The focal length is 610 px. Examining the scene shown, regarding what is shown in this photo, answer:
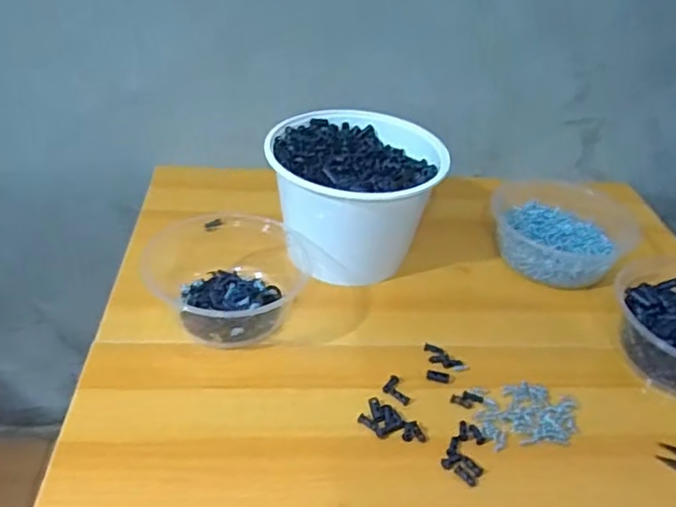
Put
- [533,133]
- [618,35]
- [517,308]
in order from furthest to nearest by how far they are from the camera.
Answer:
[533,133], [618,35], [517,308]

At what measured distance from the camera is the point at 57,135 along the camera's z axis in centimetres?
68.1

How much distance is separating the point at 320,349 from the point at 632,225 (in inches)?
12.71

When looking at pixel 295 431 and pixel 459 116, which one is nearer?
pixel 295 431

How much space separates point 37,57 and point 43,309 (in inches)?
13.39

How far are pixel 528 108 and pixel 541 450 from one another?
0.390 metres

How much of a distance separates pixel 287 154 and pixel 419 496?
0.296 m

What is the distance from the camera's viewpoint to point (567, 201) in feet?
2.050

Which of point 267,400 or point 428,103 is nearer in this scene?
point 267,400

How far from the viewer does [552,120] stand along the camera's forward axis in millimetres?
682

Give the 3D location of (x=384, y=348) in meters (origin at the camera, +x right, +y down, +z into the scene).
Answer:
(0.038, 0.078, 0.504)

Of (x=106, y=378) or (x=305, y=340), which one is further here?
(x=305, y=340)

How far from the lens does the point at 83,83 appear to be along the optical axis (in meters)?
0.640

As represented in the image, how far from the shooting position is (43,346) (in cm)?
83.3

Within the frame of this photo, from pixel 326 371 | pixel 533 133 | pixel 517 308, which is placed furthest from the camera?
pixel 533 133

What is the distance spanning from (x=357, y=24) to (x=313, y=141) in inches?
5.90

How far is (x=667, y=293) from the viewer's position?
1.702ft

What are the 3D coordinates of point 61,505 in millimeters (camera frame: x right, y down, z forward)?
(-167, 152, 369)

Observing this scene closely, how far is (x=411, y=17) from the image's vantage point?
61.6 cm

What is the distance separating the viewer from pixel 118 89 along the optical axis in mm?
635

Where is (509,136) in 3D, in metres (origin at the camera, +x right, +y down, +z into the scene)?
(0.193, -0.132, 0.690)

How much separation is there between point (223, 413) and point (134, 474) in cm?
7.2

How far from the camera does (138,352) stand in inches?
18.73
